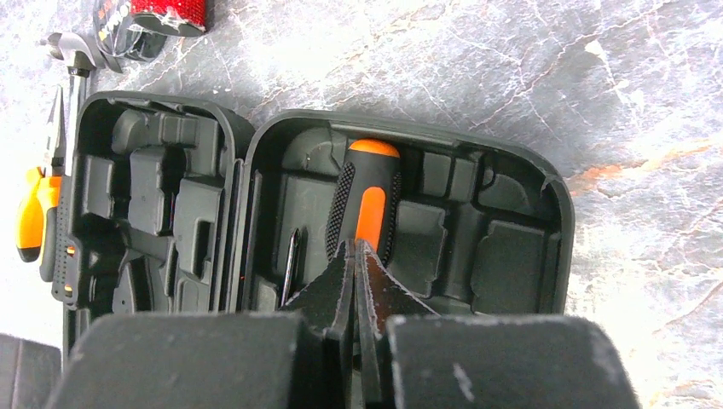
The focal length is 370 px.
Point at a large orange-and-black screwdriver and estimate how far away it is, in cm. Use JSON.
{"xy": [362, 215], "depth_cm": 15.0}
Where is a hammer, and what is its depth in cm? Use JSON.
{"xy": [68, 47], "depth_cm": 26.6}
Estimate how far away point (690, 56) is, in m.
0.129
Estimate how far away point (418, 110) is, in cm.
17.3
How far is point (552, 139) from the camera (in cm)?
14.9
